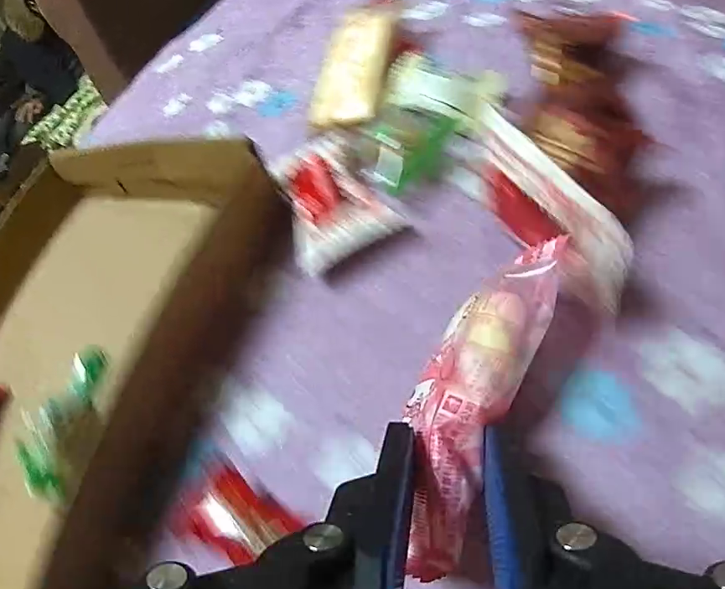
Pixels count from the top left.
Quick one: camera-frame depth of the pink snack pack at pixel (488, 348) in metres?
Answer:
The pink snack pack at pixel (488, 348) is at a depth of 0.121 m.
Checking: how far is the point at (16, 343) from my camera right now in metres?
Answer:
The point at (16, 343) lies at roughly 0.251 m from the camera.
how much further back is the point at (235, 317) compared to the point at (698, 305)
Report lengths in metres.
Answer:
The distance from the camera to the point at (235, 317) exceeds that to the point at (698, 305) by 0.067 m.
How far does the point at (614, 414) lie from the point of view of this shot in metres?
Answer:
From the lens, the point at (614, 414) is about 0.124 m away.
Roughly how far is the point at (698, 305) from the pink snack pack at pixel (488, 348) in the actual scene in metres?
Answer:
The distance from the point at (698, 305) to the pink snack pack at pixel (488, 348) is 0.070 m.
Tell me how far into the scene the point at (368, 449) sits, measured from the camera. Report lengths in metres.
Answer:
The camera's distance to the point at (368, 449) comes out to 0.147 m.
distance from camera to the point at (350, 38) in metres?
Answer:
The estimated depth of the point at (350, 38) from the camera is 0.246 m.
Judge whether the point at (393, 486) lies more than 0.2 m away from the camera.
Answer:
Nope.
